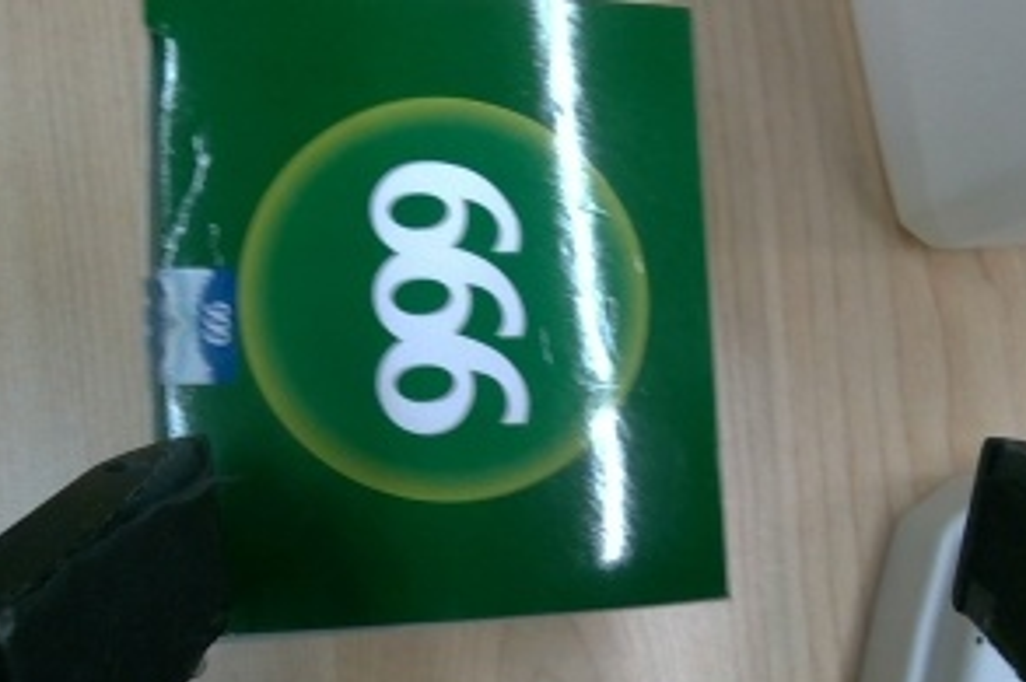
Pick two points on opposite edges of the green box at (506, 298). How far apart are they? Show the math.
Actual size ≈ 7.3 cm
Endpoints: (157, 319), (706, 287)
Size in the image = √((706 − 157)² + (319 − 287)²) = 550 px
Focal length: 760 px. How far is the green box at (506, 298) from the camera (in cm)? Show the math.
Depth = focal length × actual size / size in the image = 760 × 7.3 / 550 = 10.1 cm
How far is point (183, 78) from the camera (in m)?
0.10
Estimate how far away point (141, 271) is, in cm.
16.8
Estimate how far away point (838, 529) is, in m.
0.19
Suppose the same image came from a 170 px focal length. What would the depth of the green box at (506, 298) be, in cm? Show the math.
Depth = focal length × actual size / size in the image = 170 × 7.3 / 550 = 2.3 cm
